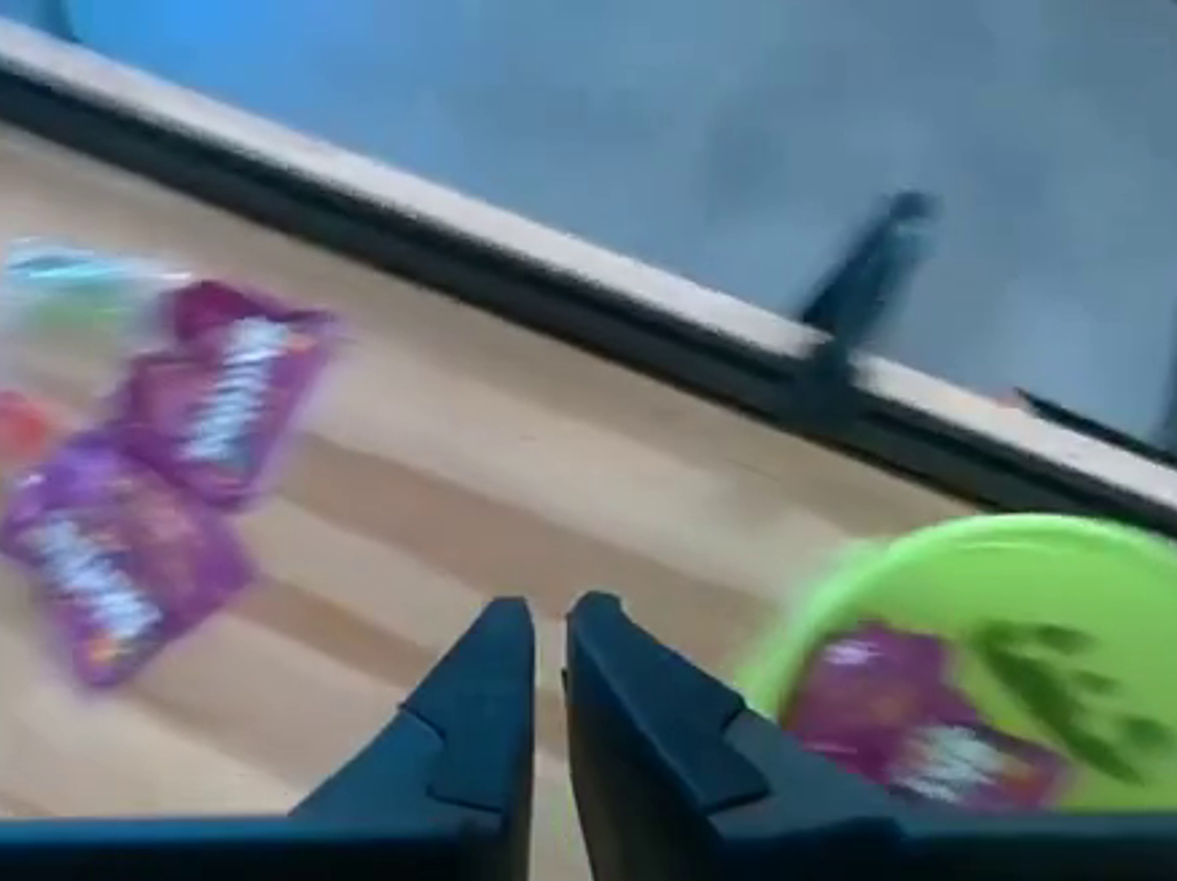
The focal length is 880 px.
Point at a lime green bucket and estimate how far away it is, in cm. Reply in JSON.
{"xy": [1138, 662], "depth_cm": 22.8}
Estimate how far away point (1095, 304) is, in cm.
125.6
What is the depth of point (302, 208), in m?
0.339
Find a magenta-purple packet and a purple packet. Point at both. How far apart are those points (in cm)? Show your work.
Magenta-purple packet: pixel (210, 401), depth ≈ 32.2 cm
Purple packet: pixel (133, 560), depth ≈ 30.7 cm
Offset in the image plane ≈ 6.2 cm
Depth offset = 32.2 − 30.7 = 1.5 cm
Total distance = √(offset in the image plane² + depth offset²) = √(6.2² + 1.5²) = 6.4 cm
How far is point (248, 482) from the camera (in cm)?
32.1
